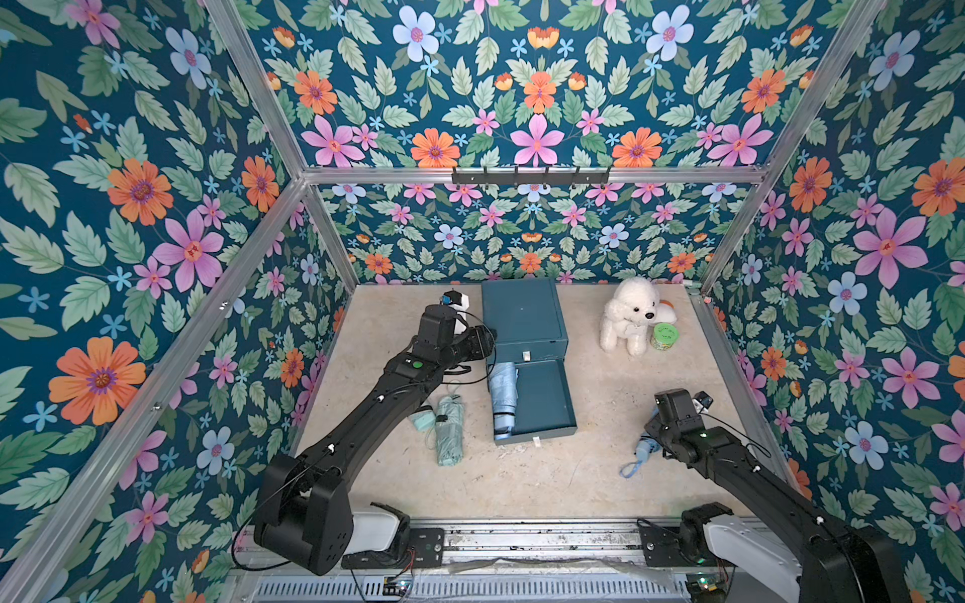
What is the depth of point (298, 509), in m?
0.446
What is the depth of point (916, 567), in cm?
62.7
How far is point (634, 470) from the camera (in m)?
0.857
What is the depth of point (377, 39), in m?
0.733
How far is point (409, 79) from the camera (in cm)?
78.4
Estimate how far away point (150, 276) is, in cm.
58.1
